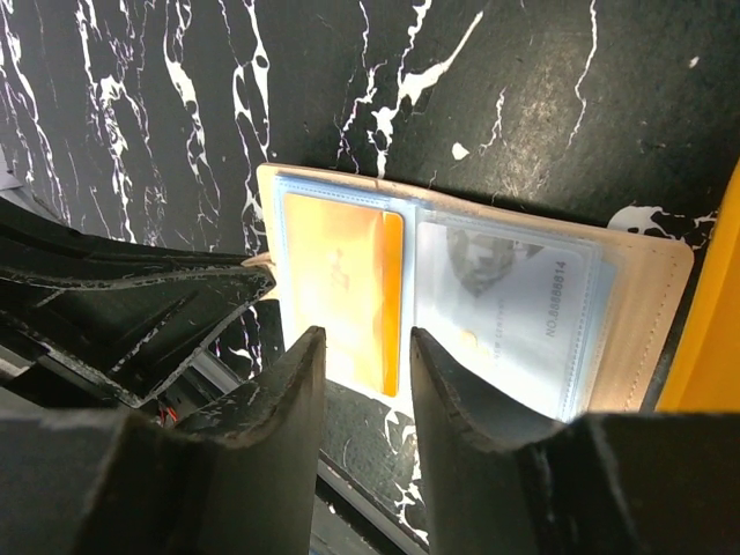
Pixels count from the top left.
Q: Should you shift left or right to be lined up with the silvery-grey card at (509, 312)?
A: right
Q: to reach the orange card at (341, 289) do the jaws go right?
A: No
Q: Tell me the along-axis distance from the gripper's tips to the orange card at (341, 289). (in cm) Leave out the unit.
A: 3.8
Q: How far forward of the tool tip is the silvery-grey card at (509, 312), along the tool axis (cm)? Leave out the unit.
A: 0.7
